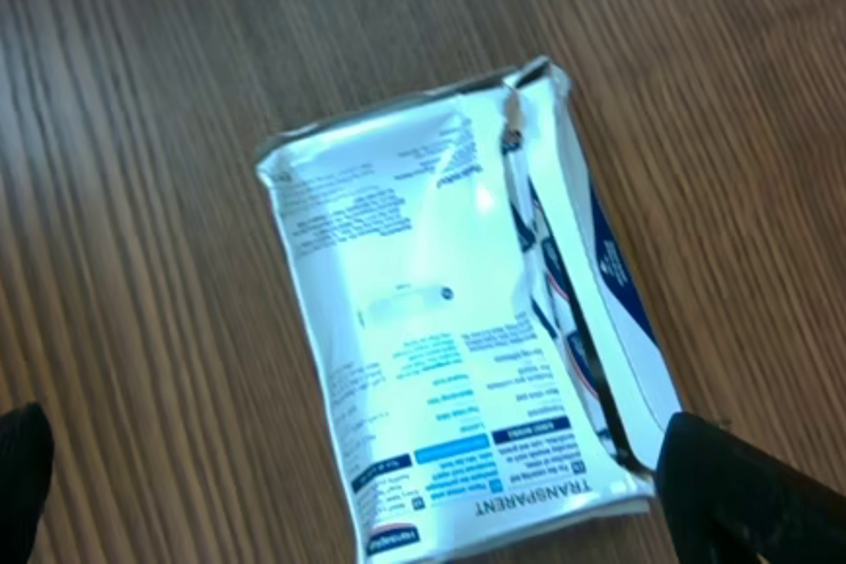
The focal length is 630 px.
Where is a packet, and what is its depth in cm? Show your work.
Position in the image: (459, 330)
Edge pixels: (312, 356), (629, 274)
Apparent size = sqrt((629 - 312)**2 + (356 - 274)**2) = 327 px
Physical size ~ 8.5 cm
Distance = focal length * physical size / apparent size = 630 * 8.5 / 327 = 16.4 cm
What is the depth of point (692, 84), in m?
0.18
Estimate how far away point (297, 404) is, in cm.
18.9
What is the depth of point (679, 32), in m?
0.18
